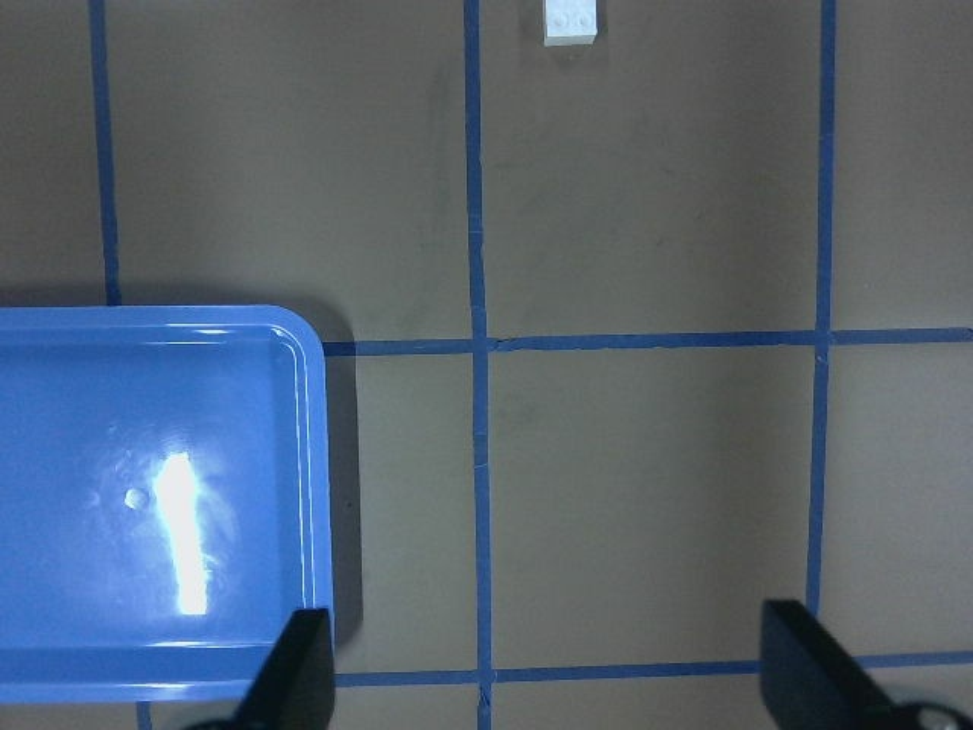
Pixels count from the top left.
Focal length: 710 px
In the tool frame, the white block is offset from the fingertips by 3 cm right, 24 cm up and 31 cm forward.
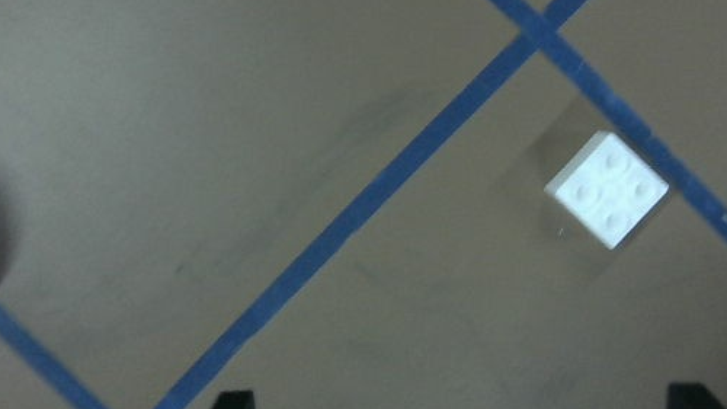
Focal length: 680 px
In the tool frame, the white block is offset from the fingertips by 6 cm right, 4 cm up and 11 cm forward.
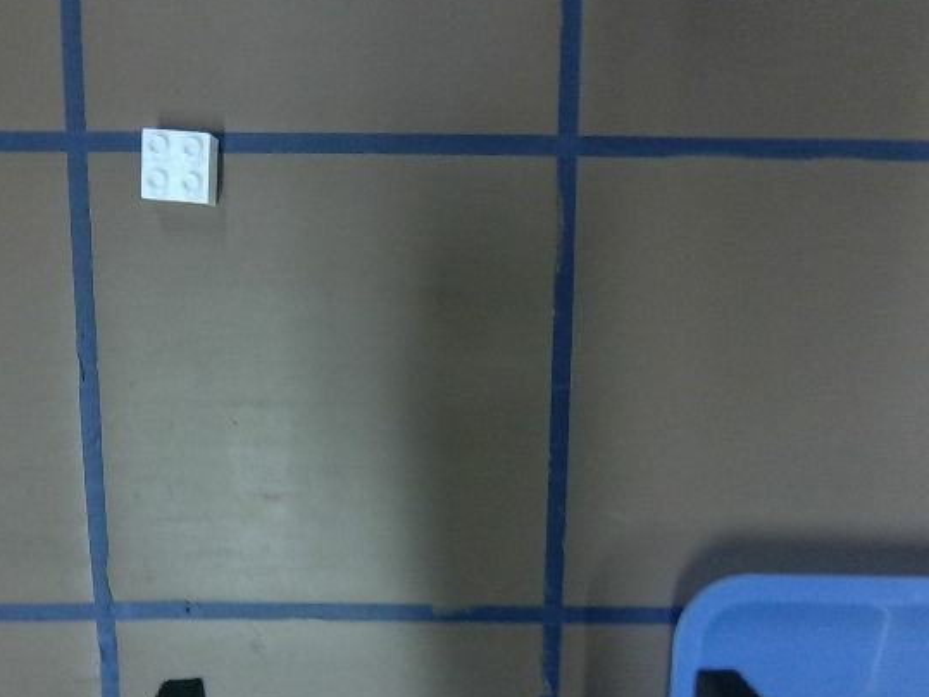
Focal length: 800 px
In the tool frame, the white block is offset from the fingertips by 11 cm left, 15 cm up and 23 cm forward.
